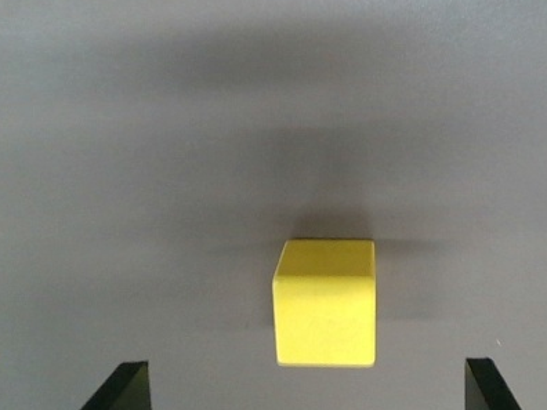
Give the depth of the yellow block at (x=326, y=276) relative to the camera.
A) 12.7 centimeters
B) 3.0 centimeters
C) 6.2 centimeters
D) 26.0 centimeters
D)
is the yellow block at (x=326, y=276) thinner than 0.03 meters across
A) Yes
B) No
B)
